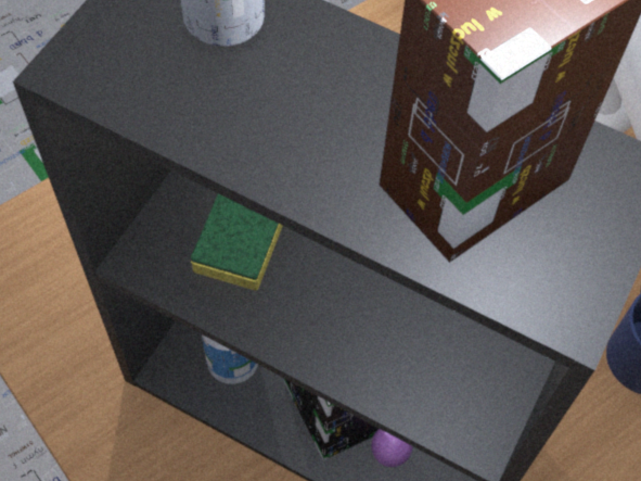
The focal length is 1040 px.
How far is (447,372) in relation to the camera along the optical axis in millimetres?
835

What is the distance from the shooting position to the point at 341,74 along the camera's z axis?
0.667m

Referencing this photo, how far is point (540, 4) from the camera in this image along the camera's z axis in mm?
472

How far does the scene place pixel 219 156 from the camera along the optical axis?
633mm

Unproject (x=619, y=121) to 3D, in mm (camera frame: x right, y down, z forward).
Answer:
(332, -132, 1140)

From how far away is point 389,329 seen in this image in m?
0.852

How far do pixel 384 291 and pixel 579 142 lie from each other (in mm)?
311

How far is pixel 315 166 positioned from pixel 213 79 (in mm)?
92

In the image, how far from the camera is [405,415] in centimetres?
81.6

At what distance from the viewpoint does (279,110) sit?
0.652 m

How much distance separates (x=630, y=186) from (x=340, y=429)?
0.449m

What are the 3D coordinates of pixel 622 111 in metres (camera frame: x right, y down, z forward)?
(0.334, -0.143, 1.138)

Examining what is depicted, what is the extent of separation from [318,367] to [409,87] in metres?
0.360

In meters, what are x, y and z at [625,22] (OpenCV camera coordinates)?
(0.147, -0.105, 0.494)

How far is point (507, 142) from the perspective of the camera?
0.514m

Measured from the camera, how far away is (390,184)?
0.610m
